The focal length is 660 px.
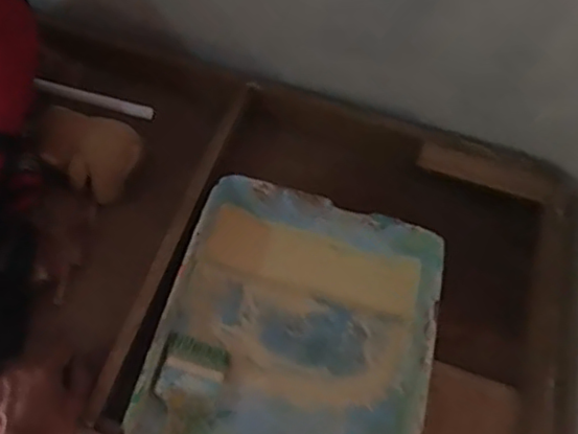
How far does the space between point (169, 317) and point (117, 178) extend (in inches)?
8.63

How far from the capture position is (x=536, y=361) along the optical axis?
2.573 ft

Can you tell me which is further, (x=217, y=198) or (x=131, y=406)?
(x=217, y=198)

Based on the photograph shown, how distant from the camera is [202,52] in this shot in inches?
39.59

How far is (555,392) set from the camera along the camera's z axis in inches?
29.50

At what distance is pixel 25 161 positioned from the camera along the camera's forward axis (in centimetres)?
75.2

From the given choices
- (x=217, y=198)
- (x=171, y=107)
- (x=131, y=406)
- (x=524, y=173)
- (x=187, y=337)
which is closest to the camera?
(x=131, y=406)

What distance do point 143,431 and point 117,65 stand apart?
0.629m

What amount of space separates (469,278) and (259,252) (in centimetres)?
27.0

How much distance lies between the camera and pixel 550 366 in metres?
0.767

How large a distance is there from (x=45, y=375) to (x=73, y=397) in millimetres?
37

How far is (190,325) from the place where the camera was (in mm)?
697

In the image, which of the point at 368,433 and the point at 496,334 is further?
the point at 496,334

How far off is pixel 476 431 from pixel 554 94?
0.430 m

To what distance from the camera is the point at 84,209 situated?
79.6 cm

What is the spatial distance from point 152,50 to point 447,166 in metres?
0.475

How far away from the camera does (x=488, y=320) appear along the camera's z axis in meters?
0.825

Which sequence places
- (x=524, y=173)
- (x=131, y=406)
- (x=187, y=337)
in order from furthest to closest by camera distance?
(x=524, y=173) > (x=187, y=337) > (x=131, y=406)

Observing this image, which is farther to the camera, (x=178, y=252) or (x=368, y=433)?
(x=178, y=252)

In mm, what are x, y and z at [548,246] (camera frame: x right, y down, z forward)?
(318, 38, 864)

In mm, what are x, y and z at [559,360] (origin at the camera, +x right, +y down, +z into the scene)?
(296, 160, 765)

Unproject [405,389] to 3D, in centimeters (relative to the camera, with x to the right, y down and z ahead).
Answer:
(11.8, 18.1, 69.7)

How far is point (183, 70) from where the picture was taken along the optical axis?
1.028m
